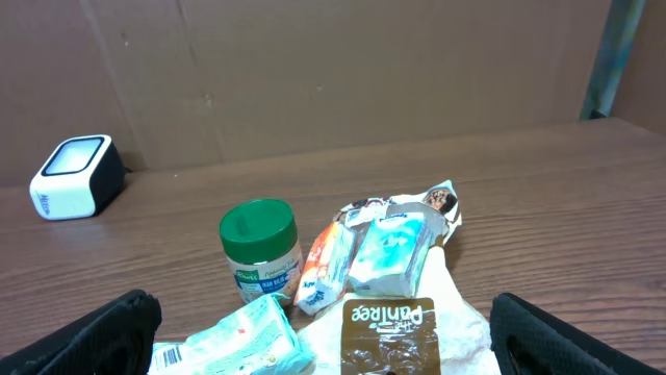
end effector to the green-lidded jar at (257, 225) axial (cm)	17.4
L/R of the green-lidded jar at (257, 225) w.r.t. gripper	left
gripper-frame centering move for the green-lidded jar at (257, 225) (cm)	left by 6.3 / down by 7.8
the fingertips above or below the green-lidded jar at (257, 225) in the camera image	below
